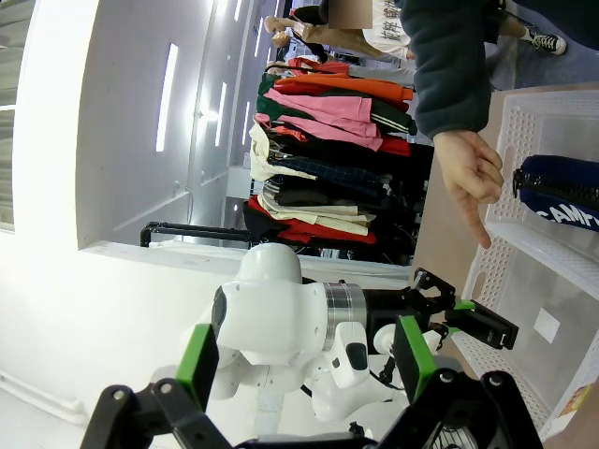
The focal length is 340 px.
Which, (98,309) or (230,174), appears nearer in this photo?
(98,309)

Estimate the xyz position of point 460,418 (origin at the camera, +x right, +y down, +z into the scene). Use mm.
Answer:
(49, 58, 85)

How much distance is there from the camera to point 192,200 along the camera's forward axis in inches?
160.63

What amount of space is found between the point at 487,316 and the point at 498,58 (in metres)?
1.97

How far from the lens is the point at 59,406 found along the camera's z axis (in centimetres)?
196.0

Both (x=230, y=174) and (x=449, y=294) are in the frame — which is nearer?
(x=449, y=294)

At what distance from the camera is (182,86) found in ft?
10.30

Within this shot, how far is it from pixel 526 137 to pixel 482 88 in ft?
0.50

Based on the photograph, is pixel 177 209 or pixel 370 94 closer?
pixel 370 94

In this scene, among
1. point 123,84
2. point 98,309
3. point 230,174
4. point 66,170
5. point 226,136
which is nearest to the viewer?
point 66,170

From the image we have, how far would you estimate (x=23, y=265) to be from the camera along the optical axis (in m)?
1.75

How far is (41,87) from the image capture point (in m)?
1.51

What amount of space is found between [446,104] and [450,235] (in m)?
0.45

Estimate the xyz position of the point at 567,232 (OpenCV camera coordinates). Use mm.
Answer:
(376, 4, 375)

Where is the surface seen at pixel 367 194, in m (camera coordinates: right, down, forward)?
(0.389, -0.208, 1.951)

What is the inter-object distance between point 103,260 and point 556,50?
266.3cm

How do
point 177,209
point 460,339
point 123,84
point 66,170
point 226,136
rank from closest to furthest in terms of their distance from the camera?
point 460,339 → point 66,170 → point 123,84 → point 177,209 → point 226,136

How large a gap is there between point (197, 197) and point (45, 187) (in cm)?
260.8

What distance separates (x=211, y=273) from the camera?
1808mm

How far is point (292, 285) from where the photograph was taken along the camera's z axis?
1.274 ft

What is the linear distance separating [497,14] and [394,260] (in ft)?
6.67

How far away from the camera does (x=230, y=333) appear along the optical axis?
0.36 meters

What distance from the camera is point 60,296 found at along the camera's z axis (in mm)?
1801
